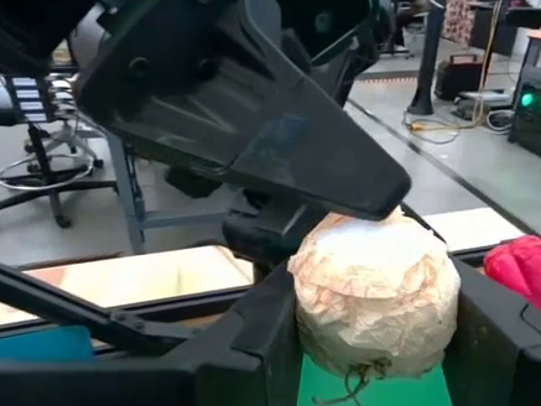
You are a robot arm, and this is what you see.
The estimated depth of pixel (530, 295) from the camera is 318 mm.
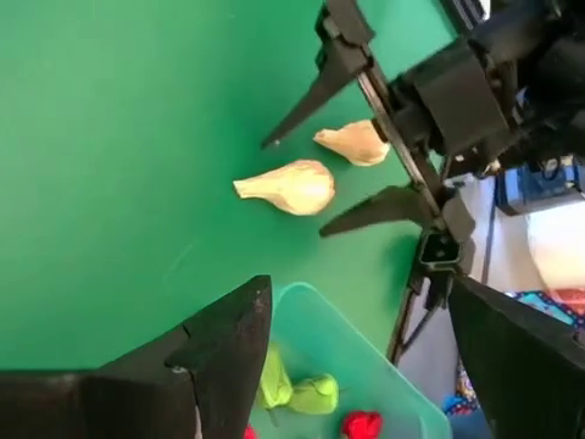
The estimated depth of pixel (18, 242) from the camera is 186 mm.
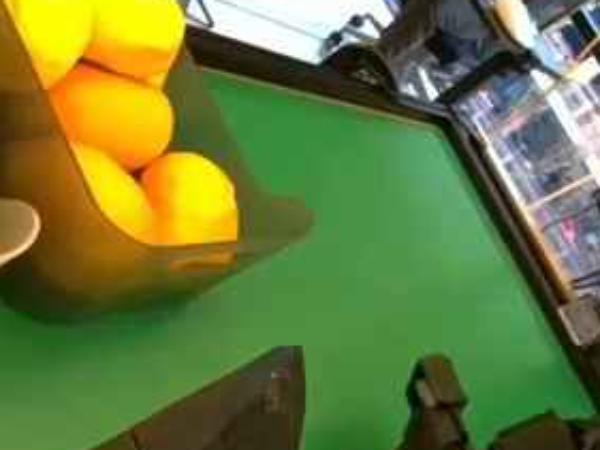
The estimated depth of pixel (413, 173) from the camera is 720 mm.
